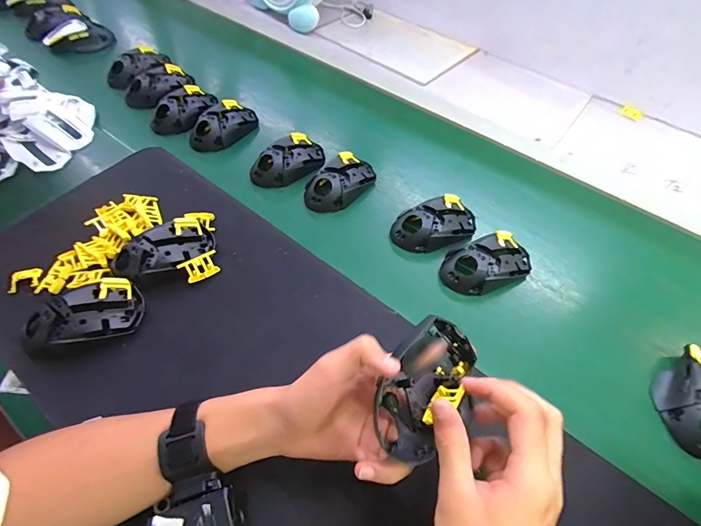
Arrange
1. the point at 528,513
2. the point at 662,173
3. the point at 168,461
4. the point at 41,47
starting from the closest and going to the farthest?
the point at 528,513 → the point at 168,461 → the point at 662,173 → the point at 41,47

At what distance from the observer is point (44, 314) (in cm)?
38.4

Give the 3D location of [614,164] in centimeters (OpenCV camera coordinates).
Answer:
(43.9, -16.4, 63.3)

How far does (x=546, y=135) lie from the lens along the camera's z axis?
68.3 centimetres

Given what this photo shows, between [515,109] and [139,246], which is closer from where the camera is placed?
[139,246]

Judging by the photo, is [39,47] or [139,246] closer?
[139,246]

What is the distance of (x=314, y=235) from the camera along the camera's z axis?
53.5 centimetres

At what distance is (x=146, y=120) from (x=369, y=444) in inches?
23.97

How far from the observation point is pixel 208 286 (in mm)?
447

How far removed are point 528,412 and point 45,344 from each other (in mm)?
436

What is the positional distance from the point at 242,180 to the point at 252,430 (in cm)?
37.6

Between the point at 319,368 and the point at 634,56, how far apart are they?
0.848m

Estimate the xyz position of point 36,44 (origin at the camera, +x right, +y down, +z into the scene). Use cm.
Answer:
(-58.4, -40.6, 70.6)

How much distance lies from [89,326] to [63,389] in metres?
0.079

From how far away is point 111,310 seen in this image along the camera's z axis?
398 millimetres

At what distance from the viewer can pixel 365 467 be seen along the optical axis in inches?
10.35

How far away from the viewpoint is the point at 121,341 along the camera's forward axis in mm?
397

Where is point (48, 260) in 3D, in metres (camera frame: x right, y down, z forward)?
(-0.362, -0.004, 0.456)

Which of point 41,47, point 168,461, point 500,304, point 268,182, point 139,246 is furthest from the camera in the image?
point 41,47

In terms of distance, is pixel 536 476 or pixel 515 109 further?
pixel 515 109

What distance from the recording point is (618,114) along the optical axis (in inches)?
28.42

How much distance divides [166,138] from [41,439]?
17.77 inches

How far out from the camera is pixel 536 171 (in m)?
0.621
